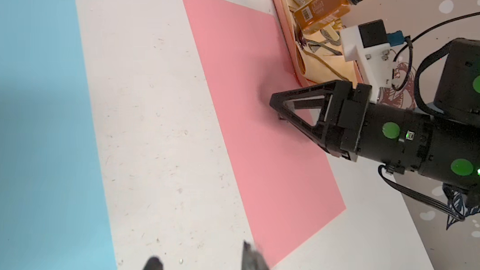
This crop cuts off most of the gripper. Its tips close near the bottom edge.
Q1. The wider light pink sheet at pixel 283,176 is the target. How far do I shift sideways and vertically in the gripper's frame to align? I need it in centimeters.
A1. right by 9.5 cm, then down by 15.2 cm

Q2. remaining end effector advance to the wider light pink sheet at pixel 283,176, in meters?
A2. 0.214 m

